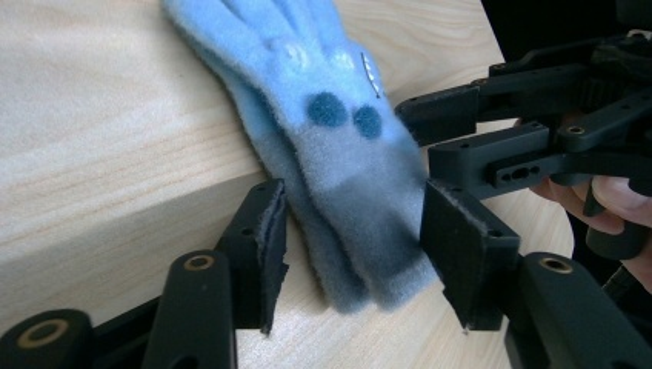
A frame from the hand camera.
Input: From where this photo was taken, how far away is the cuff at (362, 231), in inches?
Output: 4.2 in
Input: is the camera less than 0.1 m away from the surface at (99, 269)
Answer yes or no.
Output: yes
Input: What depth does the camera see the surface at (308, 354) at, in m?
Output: 0.109 m
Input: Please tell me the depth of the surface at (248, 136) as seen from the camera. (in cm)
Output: 11.5 cm
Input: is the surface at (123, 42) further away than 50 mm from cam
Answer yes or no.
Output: yes
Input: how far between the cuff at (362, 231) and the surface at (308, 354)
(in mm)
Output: 44 mm
